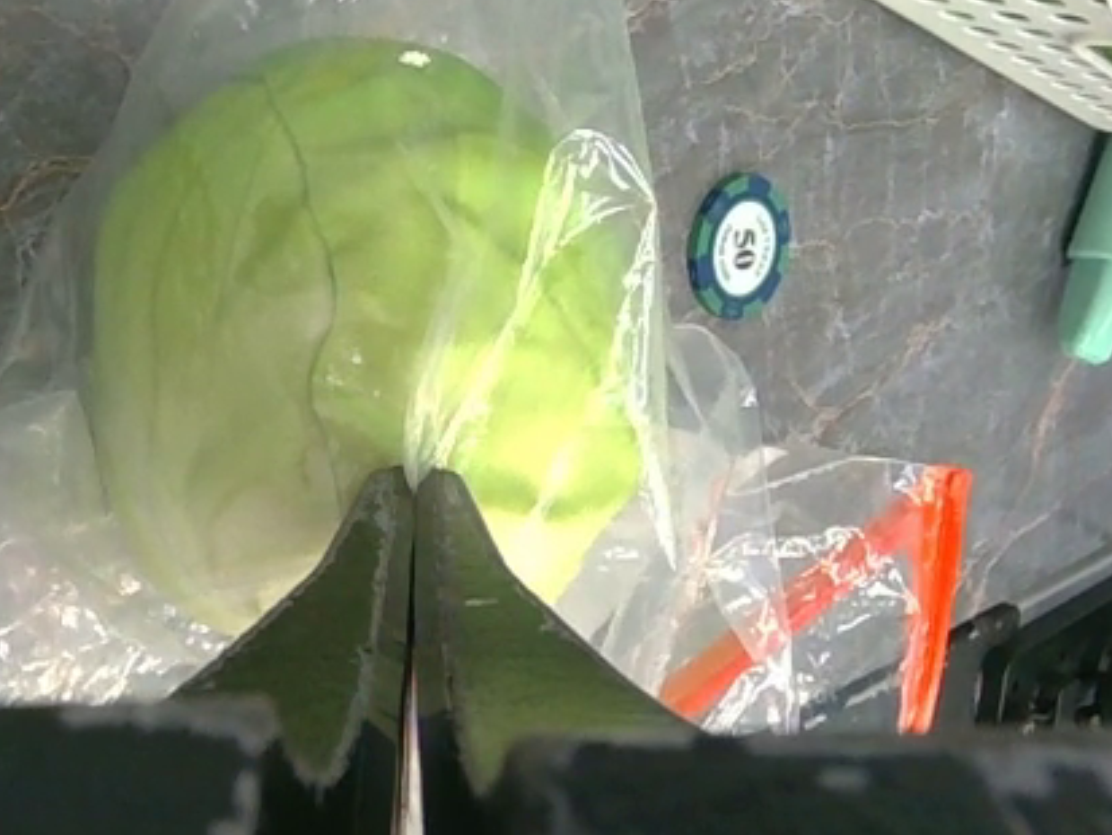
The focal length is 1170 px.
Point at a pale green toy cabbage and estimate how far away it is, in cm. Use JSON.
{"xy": [351, 329], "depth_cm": 14.8}
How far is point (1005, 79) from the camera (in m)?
0.390
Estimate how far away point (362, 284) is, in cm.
15.0
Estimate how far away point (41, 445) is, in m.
0.210
